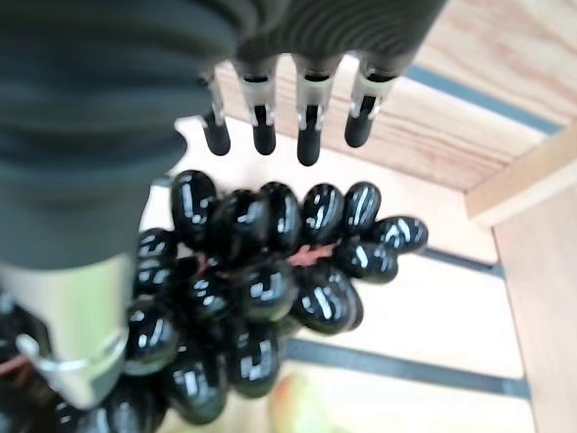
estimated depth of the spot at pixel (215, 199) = 5.7 inches
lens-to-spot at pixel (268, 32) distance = 2.7 inches
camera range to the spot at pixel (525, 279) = 10.1 inches
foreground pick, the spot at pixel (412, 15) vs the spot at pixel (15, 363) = the spot at pixel (412, 15)
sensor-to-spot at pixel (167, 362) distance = 4.1 inches
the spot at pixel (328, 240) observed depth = 6.3 inches
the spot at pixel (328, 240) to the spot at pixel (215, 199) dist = 2.4 inches
